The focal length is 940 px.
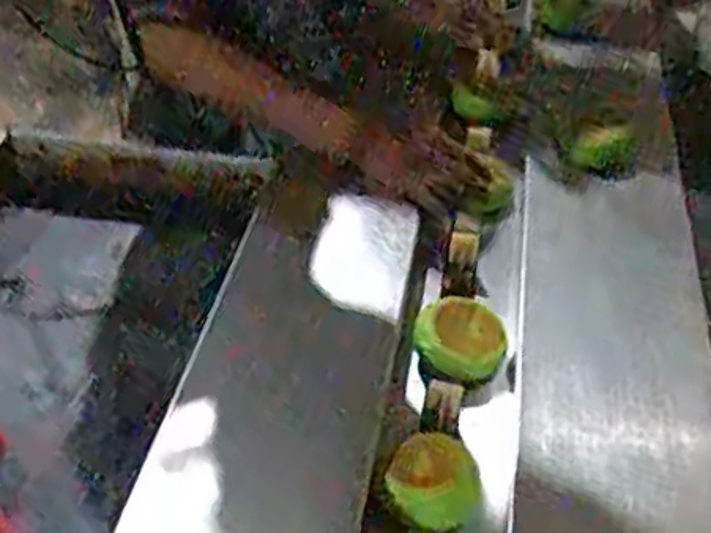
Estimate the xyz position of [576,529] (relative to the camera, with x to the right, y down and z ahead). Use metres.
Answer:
(0.162, 0.192, 0.694)

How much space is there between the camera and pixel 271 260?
2.939 ft

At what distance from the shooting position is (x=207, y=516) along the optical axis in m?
0.707

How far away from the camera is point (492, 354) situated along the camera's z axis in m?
0.896

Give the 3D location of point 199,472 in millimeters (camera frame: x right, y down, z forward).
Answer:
(-123, 162, 737)

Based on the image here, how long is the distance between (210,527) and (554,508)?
257mm

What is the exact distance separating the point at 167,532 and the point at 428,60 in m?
0.462

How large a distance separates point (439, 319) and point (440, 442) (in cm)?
15.0

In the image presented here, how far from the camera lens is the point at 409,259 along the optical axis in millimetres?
955

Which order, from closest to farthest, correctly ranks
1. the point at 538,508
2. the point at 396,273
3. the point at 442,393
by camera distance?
the point at 538,508 < the point at 442,393 < the point at 396,273

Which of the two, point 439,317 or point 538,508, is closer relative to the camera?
point 538,508

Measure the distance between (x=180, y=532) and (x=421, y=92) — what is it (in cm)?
48.5

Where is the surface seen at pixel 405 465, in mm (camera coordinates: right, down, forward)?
(41, 164, 773)

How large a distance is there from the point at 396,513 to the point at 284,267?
0.273 m

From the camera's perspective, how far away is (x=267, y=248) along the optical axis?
2.929 feet

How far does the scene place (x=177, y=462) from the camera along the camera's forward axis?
0.737 meters

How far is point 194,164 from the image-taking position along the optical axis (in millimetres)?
877

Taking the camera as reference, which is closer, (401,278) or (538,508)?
(538,508)

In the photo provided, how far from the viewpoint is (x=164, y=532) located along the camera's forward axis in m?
0.706

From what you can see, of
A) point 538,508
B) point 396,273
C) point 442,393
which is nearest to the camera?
point 538,508

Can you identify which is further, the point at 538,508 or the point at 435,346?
the point at 435,346

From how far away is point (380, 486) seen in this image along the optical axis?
0.743 metres

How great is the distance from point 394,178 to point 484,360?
23.9 centimetres
